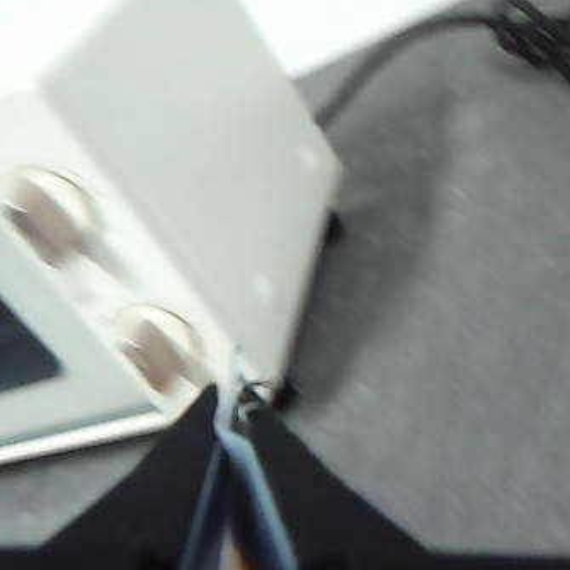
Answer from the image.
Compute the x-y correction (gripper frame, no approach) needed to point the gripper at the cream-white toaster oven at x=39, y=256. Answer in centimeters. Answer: It's 7.6 centimeters left and 3.9 centimeters down in the gripper's frame.
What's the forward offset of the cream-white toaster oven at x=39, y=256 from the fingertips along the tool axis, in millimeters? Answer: It's 171 millimeters.
